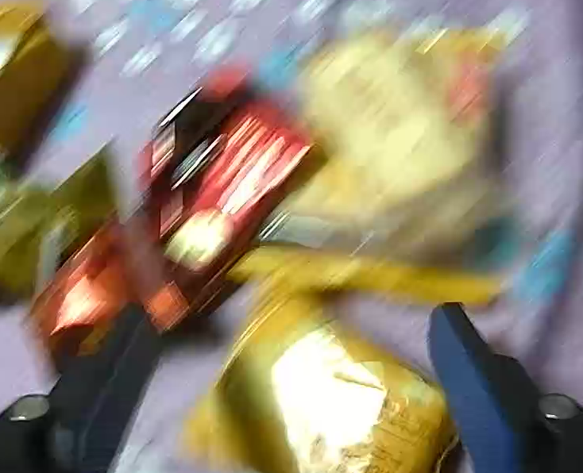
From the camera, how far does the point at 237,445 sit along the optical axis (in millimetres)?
124

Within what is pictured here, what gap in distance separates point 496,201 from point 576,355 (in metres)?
0.056

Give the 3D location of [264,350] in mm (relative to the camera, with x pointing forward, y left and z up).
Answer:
(127, 7, -30)

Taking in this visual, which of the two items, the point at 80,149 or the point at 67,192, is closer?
the point at 67,192

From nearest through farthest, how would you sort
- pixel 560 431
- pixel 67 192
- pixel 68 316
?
pixel 560 431
pixel 68 316
pixel 67 192

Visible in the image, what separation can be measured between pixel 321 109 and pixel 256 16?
10.3 cm

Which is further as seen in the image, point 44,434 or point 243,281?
point 243,281

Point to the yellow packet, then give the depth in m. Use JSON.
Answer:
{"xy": [336, 422], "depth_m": 0.112}

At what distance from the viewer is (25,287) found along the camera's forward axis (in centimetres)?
18.4

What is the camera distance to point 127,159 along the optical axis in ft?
0.716

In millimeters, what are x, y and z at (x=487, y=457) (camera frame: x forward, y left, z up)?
(76, -34, -40)

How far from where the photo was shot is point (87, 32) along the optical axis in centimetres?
28.4

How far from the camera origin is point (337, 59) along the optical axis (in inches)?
6.31

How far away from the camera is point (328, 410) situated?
114 mm

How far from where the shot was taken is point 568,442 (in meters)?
0.066

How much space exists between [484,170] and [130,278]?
0.388 feet

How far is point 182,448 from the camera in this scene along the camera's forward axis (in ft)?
0.498

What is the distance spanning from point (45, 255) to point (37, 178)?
0.084 metres
